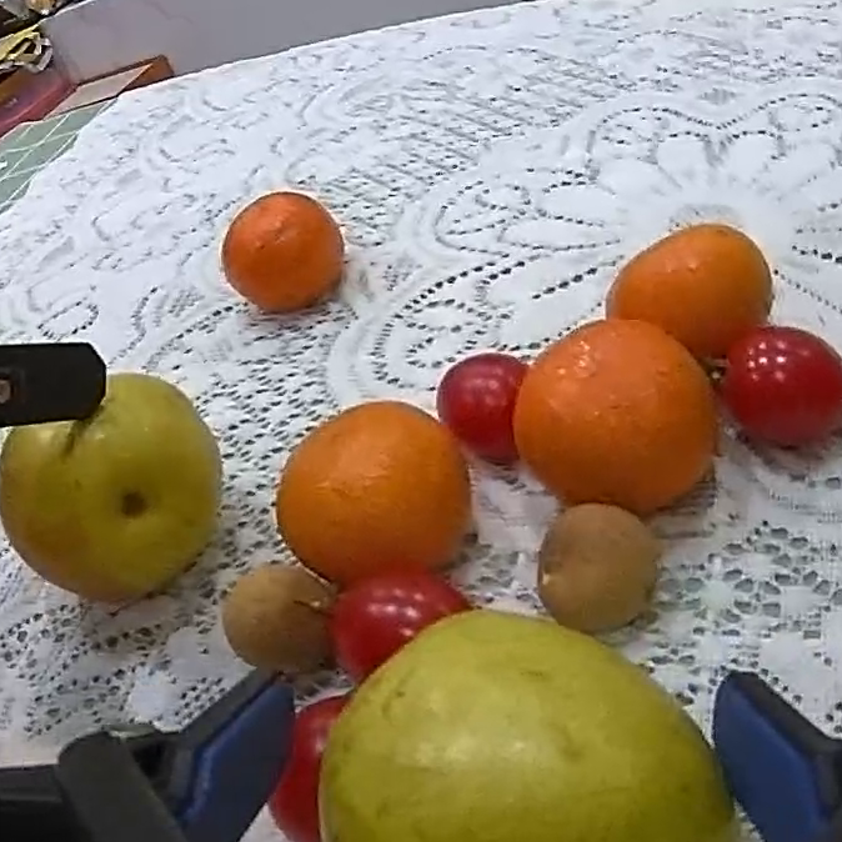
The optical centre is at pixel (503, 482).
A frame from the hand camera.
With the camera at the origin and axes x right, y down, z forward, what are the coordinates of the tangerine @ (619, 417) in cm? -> (2.5, -1.0, 20.1)
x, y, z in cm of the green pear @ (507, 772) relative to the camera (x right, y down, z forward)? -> (0.1, 3.8, 11.1)
